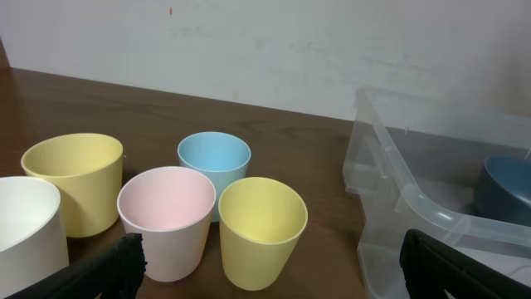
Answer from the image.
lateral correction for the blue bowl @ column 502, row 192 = right by 0.292 m
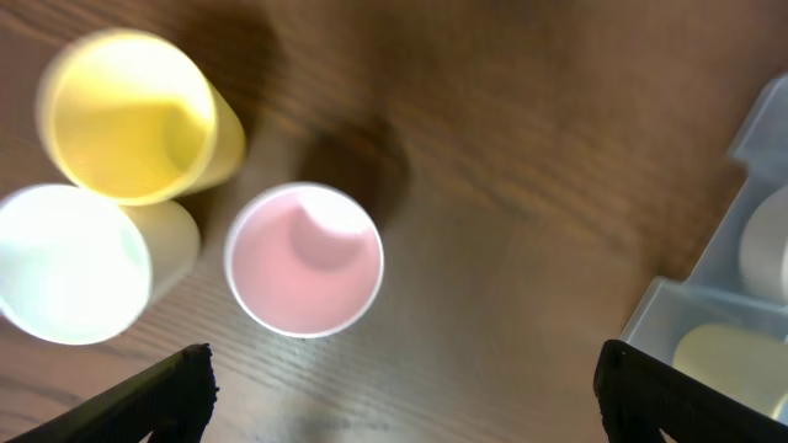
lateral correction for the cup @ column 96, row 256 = left by 0.157 m
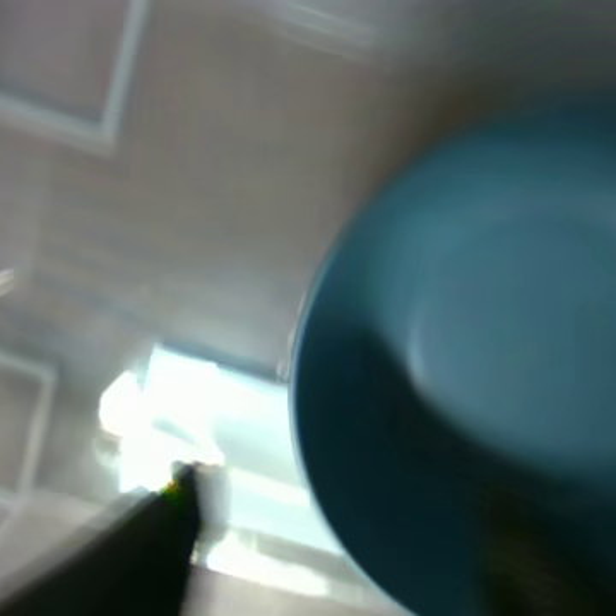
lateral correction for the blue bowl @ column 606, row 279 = right by 0.100 m
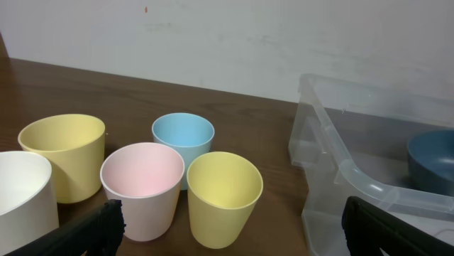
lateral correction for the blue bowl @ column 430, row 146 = right by 0.321 m
